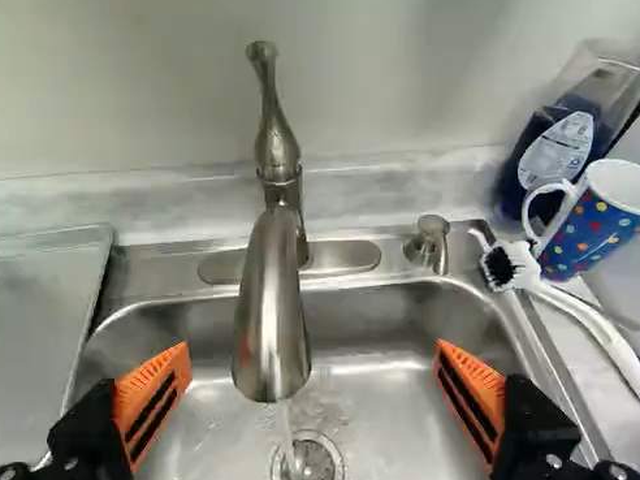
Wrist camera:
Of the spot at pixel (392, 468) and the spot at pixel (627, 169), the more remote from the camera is the spot at pixel (392, 468).
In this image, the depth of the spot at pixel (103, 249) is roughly 441 mm.
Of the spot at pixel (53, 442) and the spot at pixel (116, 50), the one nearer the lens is the spot at pixel (53, 442).
